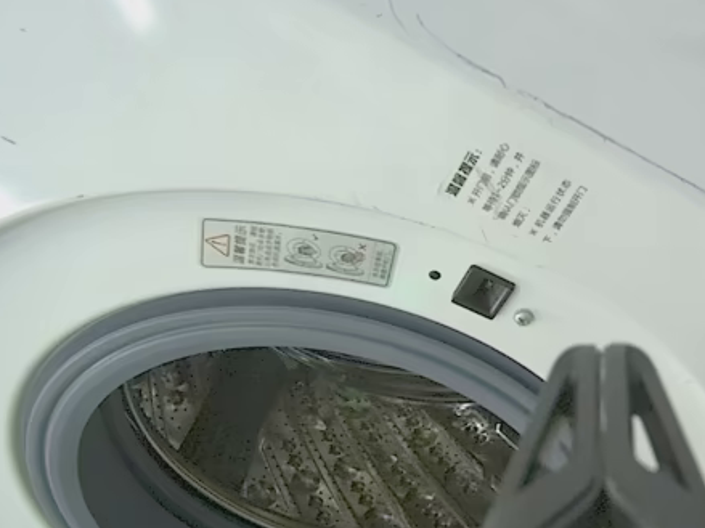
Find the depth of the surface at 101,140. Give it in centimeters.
around 33.5 centimeters
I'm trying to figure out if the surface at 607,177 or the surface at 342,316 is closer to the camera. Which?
the surface at 607,177
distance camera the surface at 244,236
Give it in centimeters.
around 37.0 centimeters
